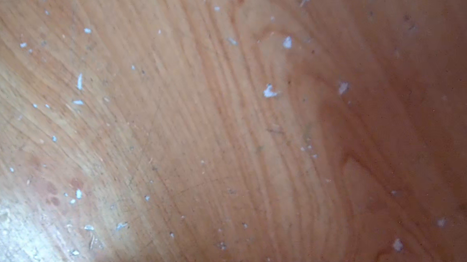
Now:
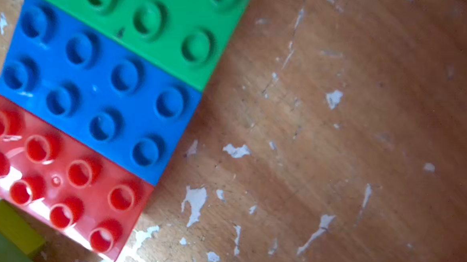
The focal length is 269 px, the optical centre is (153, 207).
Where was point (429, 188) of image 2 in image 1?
out of view
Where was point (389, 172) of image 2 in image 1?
out of view
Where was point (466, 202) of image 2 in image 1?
out of view
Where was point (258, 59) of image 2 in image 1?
out of view
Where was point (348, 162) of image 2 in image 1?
out of view
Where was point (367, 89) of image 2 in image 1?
out of view
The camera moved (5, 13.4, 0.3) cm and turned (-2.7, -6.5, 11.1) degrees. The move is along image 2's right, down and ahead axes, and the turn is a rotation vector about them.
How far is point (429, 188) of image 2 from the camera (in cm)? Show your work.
Same point in image 1: out of view, so can't triangulate
Depth: about 11.9 cm
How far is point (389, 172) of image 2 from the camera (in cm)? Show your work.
Same point in image 1: out of view, so can't triangulate
Depth: about 12.0 cm
